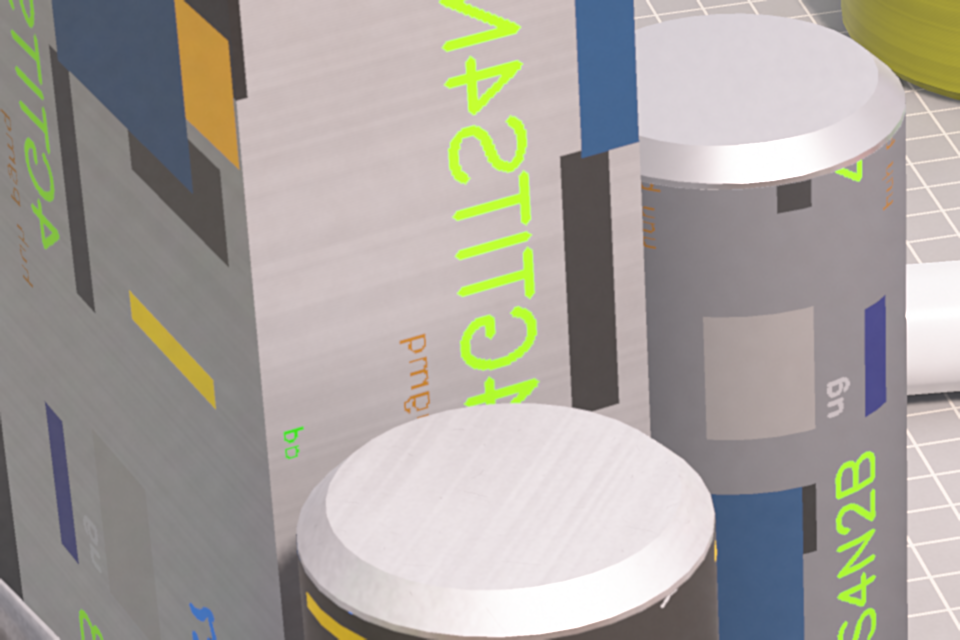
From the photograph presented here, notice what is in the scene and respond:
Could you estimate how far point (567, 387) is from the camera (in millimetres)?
582

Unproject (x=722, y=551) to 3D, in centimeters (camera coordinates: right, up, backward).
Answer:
(3.7, -3.5, -64.8)

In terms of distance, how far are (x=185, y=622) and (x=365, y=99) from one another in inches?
4.12

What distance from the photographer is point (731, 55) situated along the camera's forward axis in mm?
644

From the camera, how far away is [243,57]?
0.536 m

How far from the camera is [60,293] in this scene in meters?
0.631

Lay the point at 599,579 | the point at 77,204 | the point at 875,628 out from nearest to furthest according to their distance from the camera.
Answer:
the point at 599,579, the point at 77,204, the point at 875,628

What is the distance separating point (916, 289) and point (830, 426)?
16.7 centimetres

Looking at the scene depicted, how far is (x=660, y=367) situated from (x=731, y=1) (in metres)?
0.352

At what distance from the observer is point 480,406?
55.7cm

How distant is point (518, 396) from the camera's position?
1.899 ft

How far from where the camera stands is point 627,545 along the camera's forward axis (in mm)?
525

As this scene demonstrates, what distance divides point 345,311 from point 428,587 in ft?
0.176

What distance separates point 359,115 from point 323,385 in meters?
0.039

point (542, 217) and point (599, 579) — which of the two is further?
point (542, 217)

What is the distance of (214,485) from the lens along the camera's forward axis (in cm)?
58.8

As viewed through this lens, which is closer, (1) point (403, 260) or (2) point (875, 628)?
(1) point (403, 260)

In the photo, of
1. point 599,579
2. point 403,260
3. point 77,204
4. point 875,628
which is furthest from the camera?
point 875,628

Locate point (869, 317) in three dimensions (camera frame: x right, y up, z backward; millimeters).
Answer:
(58, 0, -637)

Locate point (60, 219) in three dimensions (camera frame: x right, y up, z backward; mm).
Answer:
(-61, 15, -621)

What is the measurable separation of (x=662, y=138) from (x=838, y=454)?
5.9 centimetres

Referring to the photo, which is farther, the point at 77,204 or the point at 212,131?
the point at 77,204

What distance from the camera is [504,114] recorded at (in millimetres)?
558
